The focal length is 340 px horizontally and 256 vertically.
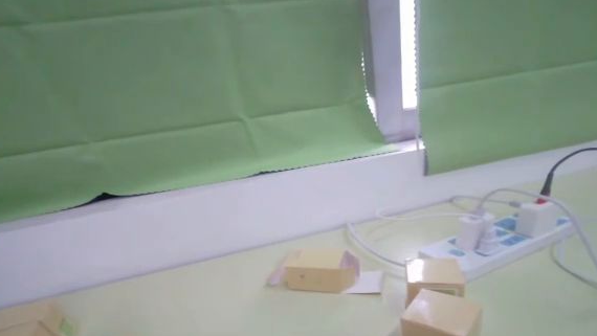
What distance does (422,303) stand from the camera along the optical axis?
10.35 inches

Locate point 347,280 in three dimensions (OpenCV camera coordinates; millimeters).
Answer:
(61, 181, 388)

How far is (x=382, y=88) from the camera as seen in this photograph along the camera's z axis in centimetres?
63.0

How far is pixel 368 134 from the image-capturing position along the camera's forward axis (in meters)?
0.639

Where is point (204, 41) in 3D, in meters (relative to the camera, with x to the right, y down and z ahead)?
(-0.136, -0.234, 0.565)

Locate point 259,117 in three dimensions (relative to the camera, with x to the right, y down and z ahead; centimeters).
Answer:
(-6.6, -10.8, 62.2)

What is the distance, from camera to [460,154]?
603 millimetres

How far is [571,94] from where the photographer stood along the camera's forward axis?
26.17 inches

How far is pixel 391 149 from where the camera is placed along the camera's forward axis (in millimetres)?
592

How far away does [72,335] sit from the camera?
359 millimetres

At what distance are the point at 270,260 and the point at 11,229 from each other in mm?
376

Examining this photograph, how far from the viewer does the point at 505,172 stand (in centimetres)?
65.8

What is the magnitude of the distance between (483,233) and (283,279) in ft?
0.839

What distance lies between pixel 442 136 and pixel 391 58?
0.185 metres

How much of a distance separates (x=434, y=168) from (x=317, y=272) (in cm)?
33.8

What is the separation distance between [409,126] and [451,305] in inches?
18.74

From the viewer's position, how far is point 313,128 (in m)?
0.634
